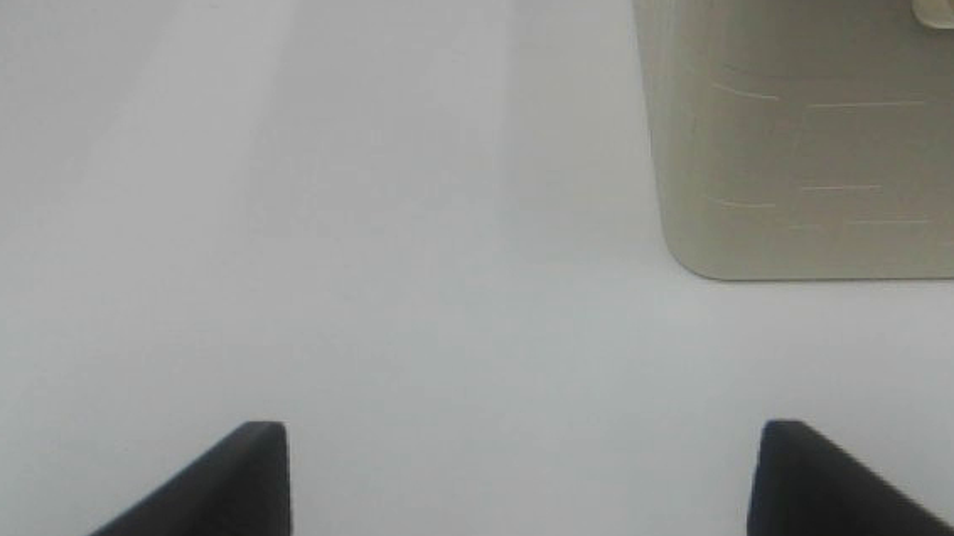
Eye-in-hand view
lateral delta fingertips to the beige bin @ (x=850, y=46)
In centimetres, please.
11.6 cm to the right.
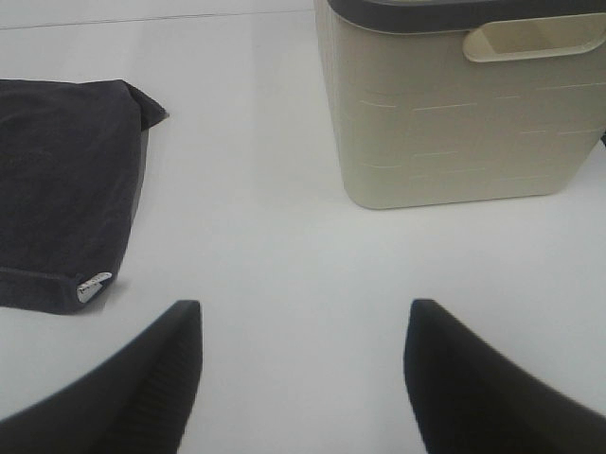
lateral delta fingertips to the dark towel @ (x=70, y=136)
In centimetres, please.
21.8 cm to the left.
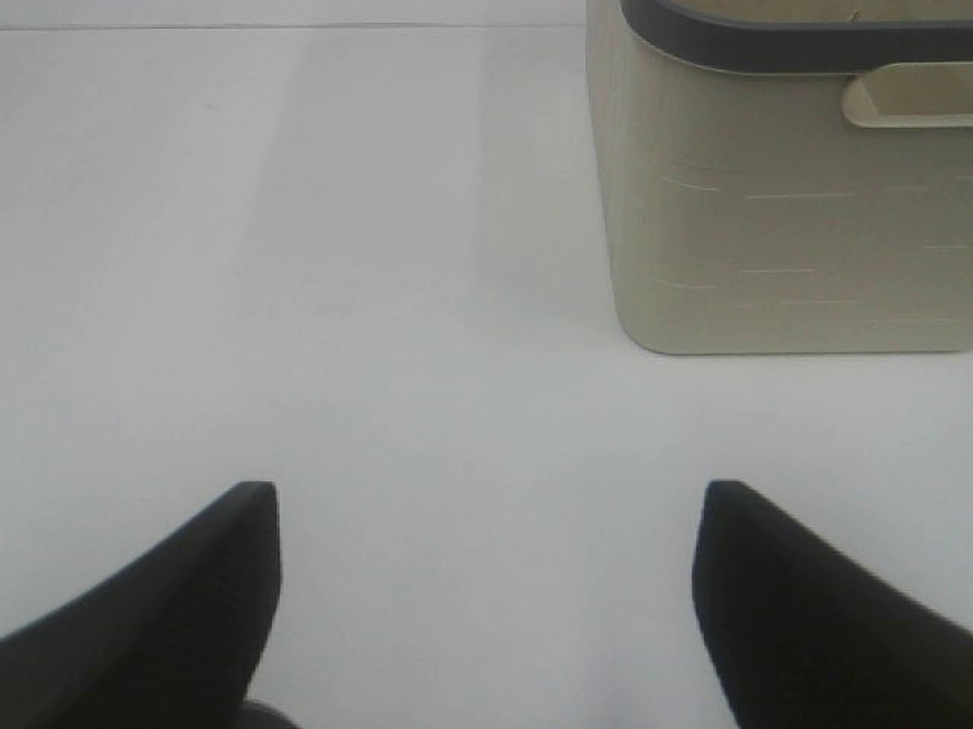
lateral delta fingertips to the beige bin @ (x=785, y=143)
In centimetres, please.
11.6 cm to the right.
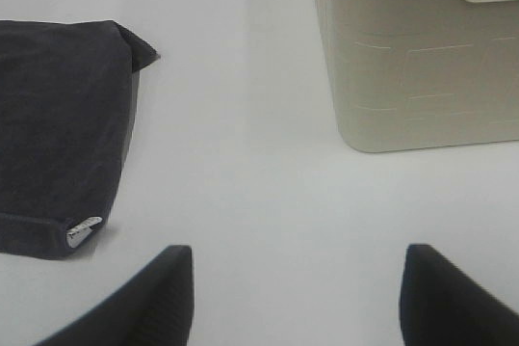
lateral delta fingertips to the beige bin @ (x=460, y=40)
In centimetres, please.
10.8 cm to the right.
